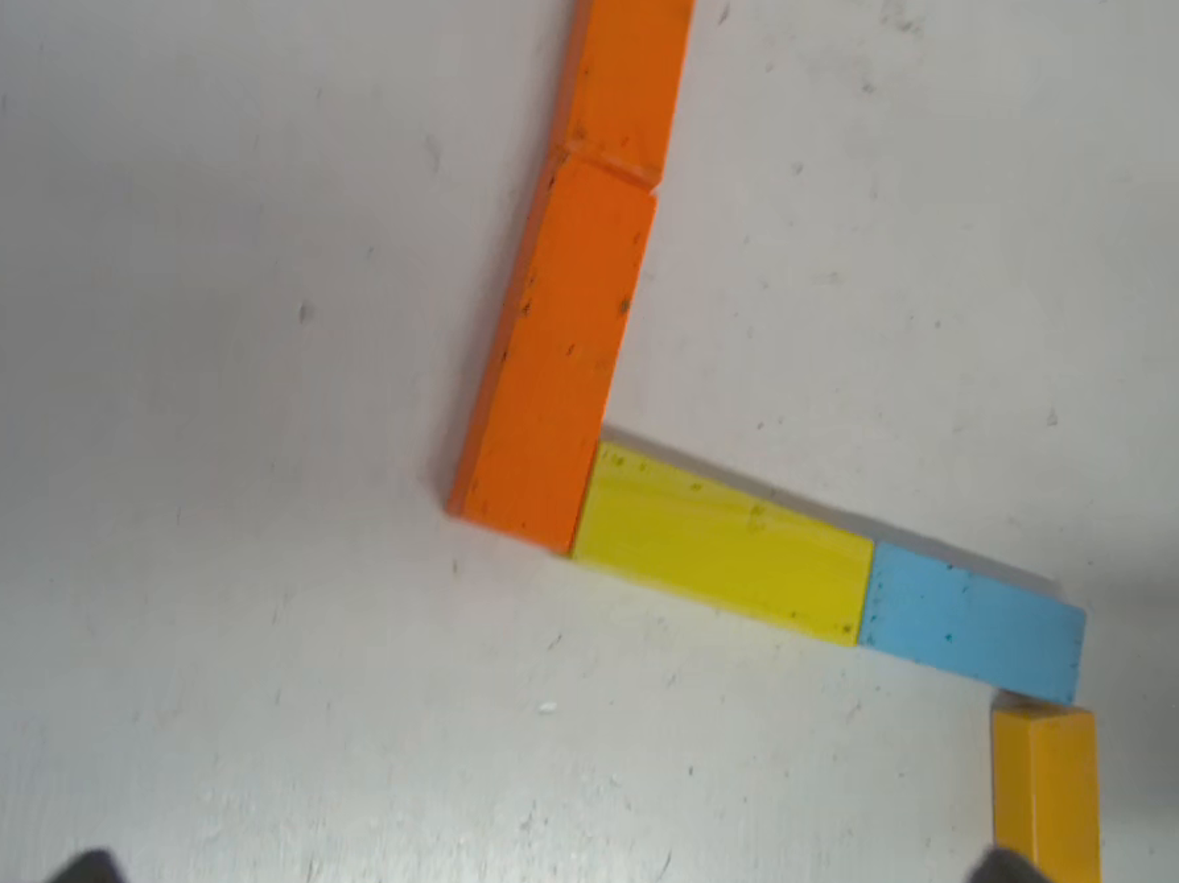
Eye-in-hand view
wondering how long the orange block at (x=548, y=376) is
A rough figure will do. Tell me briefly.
9 centimetres, roughly.

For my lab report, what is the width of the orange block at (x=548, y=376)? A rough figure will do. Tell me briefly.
Around 3 centimetres, I'd say.

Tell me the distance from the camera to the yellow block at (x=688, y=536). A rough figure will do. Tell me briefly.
23 centimetres, roughly.

